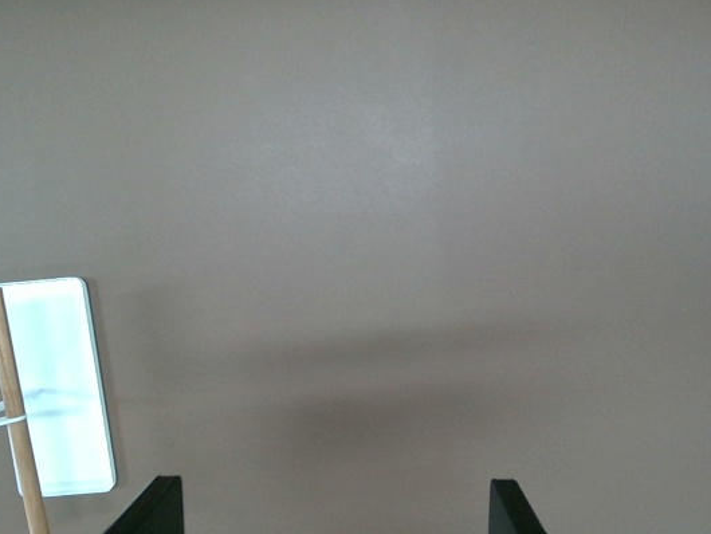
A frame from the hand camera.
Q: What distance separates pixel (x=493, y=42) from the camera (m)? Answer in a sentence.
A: The distance between the lens and pixel (x=493, y=42) is 0.524 meters.
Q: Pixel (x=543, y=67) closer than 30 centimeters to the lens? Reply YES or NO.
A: NO
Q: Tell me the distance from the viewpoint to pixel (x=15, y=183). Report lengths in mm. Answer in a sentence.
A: Pixel (x=15, y=183) has a depth from the camera of 554 millimeters.
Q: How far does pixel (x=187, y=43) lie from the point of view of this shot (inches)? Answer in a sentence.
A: Looking through the camera, pixel (x=187, y=43) is about 21.1 inches away.
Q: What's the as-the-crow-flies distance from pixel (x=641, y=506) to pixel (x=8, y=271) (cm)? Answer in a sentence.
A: The estimated distance from pixel (x=8, y=271) to pixel (x=641, y=506) is 74.2 centimeters.
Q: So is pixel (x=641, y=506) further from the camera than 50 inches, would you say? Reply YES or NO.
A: NO
